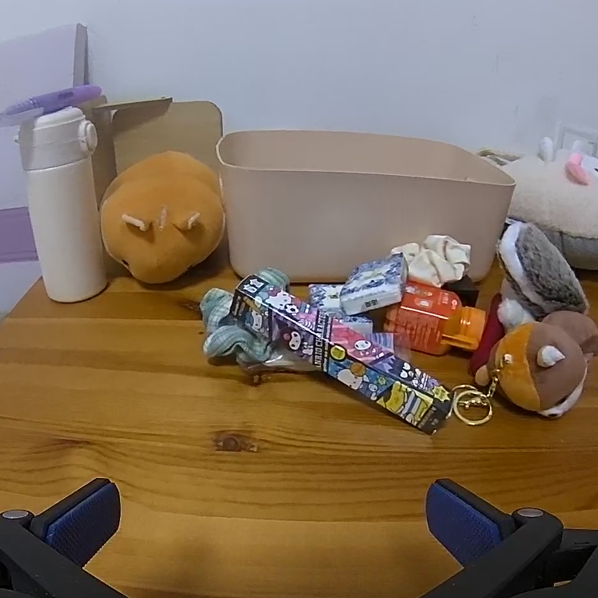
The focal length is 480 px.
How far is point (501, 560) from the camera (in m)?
0.076
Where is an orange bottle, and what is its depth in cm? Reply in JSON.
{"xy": [433, 323], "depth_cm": 35.2}
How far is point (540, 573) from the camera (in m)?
0.080
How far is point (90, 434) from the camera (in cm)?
29.6
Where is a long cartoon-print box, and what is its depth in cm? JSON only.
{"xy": [340, 355], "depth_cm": 30.1}
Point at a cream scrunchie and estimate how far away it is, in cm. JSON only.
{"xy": [436, 256], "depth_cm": 38.7}
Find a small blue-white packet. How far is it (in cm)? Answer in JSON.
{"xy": [375, 284], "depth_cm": 35.9}
